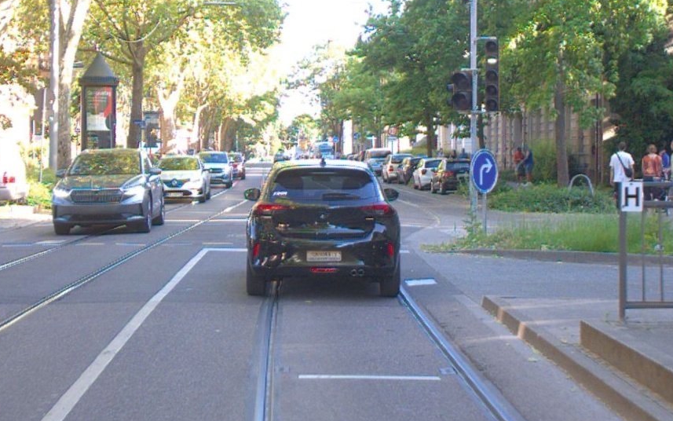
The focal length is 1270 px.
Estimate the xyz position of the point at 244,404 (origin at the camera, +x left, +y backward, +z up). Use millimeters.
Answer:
(571, -7933, -1146)

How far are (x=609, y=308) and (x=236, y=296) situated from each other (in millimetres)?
4330

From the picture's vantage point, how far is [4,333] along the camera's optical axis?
35.7 feet

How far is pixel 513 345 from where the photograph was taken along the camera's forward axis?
9.98 meters

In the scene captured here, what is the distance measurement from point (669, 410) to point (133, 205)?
18379 millimetres

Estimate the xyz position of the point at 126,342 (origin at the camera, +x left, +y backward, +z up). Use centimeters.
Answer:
(169, -1020, -101)

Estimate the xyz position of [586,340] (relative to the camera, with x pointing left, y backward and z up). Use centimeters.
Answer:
(-184, -943, -91)

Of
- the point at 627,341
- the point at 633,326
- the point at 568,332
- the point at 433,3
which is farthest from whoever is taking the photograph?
the point at 433,3

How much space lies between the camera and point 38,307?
13.0m

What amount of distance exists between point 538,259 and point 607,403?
10114mm

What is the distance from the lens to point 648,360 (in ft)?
25.5

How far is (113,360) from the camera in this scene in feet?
30.8

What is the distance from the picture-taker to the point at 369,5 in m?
62.5

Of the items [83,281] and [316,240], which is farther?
[83,281]

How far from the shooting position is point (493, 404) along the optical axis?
806 centimetres

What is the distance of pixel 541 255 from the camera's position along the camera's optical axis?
59.1 feet

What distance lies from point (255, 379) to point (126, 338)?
2073 mm

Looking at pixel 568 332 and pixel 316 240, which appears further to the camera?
pixel 316 240

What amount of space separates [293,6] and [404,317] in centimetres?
6294

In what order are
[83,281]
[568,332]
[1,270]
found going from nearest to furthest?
[568,332]
[83,281]
[1,270]

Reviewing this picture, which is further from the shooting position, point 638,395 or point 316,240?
point 316,240

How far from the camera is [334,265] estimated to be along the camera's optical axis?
42.9 ft

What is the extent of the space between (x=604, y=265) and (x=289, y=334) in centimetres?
683
